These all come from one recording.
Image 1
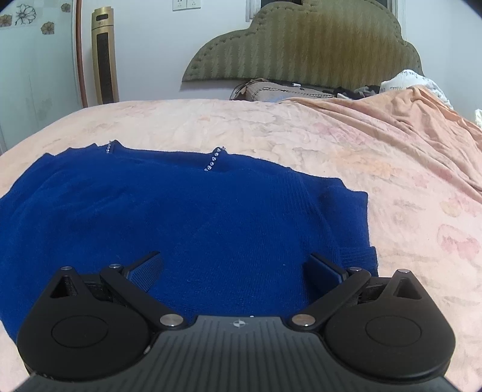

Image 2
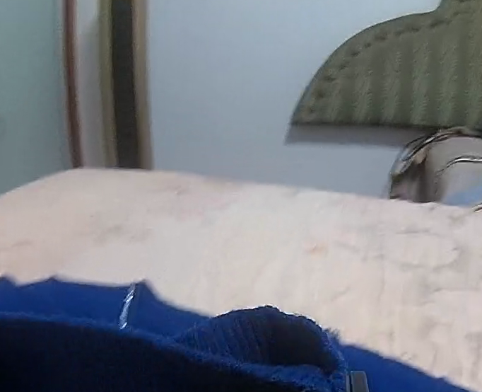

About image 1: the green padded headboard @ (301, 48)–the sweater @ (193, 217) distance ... 1.386 m
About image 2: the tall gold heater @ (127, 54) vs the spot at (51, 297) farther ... the tall gold heater @ (127, 54)
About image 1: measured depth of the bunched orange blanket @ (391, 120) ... 0.425 m
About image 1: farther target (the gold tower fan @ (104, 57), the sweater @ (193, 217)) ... the gold tower fan
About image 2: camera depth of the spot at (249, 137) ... 1.571 m
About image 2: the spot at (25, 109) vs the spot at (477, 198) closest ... the spot at (477, 198)
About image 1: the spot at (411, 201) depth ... 0.216 m
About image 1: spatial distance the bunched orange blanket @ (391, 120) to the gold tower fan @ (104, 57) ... 1.310 m
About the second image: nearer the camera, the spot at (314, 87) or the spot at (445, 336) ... the spot at (445, 336)
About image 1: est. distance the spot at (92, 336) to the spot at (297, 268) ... 0.124 m
